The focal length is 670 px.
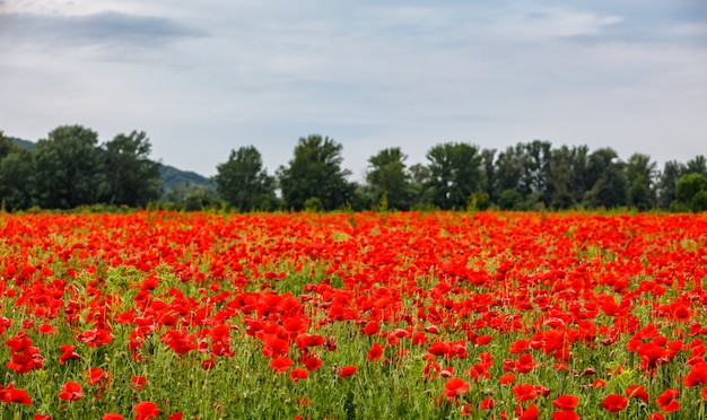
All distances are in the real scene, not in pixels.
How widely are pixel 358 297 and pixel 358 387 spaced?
228 centimetres

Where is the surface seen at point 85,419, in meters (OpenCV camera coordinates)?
(-1.45, 1.13, 3.61)

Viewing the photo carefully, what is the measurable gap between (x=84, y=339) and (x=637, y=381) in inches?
132

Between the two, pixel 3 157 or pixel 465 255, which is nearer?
pixel 465 255

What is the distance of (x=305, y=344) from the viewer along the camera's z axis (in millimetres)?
3553

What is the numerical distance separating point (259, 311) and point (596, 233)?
9.70 meters

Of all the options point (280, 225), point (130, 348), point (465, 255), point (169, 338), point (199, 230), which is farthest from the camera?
point (280, 225)

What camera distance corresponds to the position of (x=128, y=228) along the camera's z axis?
13.6 metres

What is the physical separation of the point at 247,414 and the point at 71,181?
68078 millimetres

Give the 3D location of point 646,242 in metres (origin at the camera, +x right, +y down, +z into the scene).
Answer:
(4.97, 0.55, 11.36)

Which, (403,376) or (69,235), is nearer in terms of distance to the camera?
(403,376)

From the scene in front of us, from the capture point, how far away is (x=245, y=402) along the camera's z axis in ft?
12.5

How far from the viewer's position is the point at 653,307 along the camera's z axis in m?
6.35

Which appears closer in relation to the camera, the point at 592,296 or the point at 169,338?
the point at 169,338

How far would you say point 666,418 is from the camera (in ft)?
12.5

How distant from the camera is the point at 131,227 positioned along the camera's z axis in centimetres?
1390

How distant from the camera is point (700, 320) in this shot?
6.05 meters

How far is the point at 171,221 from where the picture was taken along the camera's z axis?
15883mm

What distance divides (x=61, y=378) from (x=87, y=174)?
2721 inches

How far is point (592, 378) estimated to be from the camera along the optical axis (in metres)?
4.56

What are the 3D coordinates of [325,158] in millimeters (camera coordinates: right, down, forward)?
(-3267, -6067, 79062)

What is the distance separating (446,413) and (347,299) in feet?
3.71

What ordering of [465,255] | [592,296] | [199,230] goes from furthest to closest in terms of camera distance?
[199,230] > [465,255] > [592,296]
